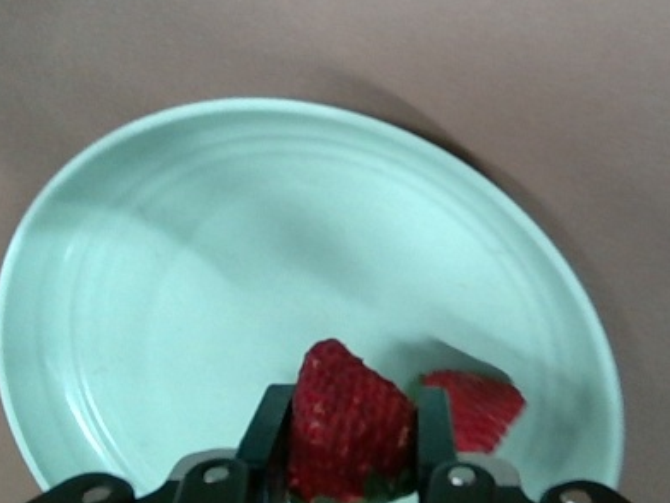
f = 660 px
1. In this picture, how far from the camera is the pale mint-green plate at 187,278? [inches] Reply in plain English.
About 9.0 inches from the camera.
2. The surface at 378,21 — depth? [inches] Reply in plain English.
Maybe 7.2 inches.
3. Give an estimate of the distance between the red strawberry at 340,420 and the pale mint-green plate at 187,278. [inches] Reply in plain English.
Straight line: 4.1 inches.
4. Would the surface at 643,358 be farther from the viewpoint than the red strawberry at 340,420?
yep
